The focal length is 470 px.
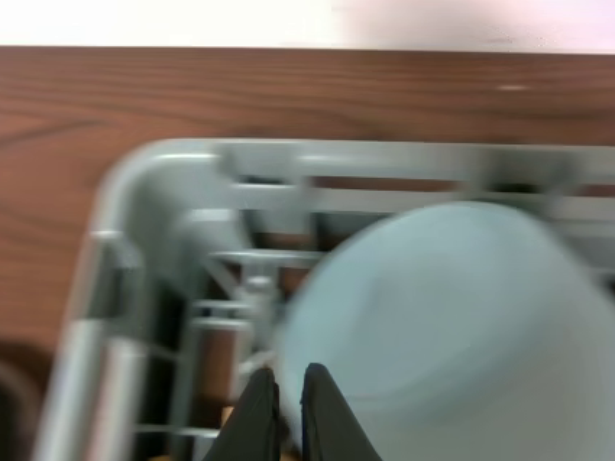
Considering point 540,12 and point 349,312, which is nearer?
point 349,312

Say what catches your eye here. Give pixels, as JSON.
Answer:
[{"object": "bowl", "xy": [457, 337]}]

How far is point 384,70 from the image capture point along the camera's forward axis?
0.308 m

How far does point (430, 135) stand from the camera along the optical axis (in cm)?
28.8

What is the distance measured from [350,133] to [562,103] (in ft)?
0.421

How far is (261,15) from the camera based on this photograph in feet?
0.962

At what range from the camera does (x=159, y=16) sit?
0.985 feet

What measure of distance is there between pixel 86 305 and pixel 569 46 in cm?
31.2

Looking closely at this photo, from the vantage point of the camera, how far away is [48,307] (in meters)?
0.254

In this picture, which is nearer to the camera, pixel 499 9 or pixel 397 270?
pixel 397 270

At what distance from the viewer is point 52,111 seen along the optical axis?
1.005 feet

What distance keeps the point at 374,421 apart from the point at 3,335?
8.71 inches

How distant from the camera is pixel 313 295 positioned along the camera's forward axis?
0.513 feet

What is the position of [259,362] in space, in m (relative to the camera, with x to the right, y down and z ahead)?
(-0.023, 0.063, 0.223)

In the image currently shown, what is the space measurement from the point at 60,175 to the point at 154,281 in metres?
0.142

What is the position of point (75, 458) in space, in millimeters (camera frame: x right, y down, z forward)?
(-71, 70, 139)

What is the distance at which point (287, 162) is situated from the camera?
17.6 cm
